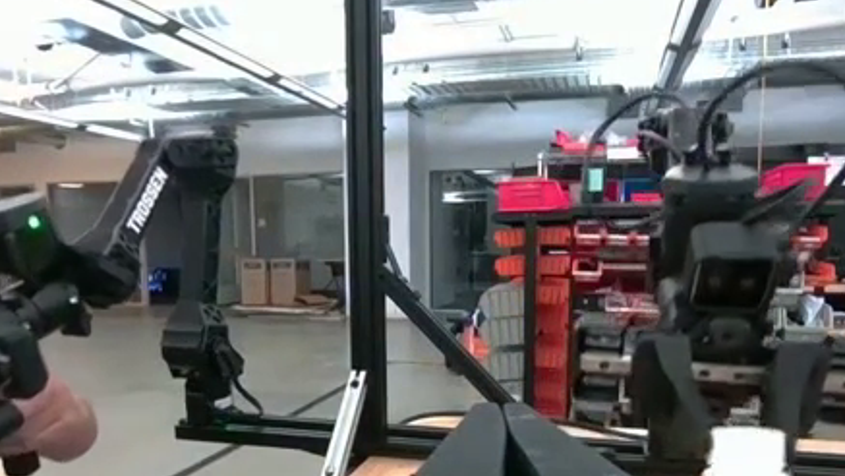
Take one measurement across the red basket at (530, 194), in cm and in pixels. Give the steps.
Real size ≈ 27.4 cm
Edges: (499, 195), (567, 195)
Apparent size = 567 - 499 = 68 px
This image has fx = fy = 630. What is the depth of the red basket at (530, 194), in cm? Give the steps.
Distance from the camera = focal length * real size / apparent size = 630 * 27.4 / 68 = 253.9 cm
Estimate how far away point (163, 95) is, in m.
4.97
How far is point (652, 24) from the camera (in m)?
4.18
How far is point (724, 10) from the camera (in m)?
3.89
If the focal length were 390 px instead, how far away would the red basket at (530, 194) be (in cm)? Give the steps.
Distance from the camera = focal length * real size / apparent size = 390 * 27.4 / 68 = 157.1 cm
